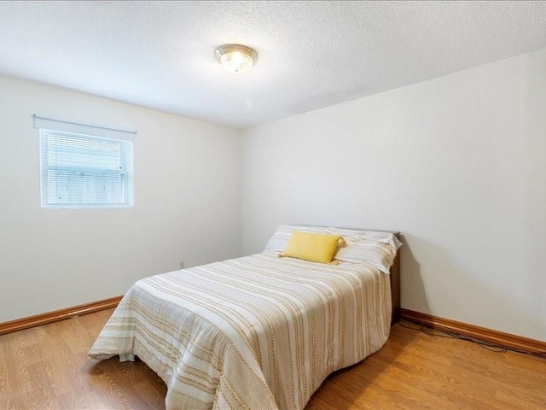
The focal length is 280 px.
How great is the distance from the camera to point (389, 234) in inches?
101

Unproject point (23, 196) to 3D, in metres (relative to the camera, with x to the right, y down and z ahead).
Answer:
(-2.23, -0.08, 2.51)

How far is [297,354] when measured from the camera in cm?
149

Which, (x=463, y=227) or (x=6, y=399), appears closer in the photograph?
(x=6, y=399)

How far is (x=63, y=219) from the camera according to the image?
8.93ft

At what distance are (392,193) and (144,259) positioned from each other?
9.26ft

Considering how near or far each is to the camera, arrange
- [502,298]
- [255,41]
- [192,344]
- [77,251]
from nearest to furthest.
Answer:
[192,344]
[255,41]
[502,298]
[77,251]

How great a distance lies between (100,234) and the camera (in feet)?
9.66

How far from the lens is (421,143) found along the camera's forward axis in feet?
8.35

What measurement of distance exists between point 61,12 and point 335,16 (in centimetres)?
154

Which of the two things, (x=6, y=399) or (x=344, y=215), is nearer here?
(x=6, y=399)

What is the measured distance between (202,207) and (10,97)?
2.13 m

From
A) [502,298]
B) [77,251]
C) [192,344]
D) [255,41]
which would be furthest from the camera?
[77,251]

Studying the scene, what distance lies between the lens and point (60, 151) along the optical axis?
271cm

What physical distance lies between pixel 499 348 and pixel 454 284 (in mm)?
516

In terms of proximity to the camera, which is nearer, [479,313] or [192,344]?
[192,344]

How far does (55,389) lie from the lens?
1695 mm

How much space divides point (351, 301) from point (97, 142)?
2.91 metres

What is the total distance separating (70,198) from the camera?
2781 millimetres

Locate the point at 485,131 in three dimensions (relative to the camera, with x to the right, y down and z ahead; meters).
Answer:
(1.69, -0.58, 2.23)

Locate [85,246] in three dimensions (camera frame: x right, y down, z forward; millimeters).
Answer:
(-1906, 421, 2852)

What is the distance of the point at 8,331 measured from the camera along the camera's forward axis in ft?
7.88

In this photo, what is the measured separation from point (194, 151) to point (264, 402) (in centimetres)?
310
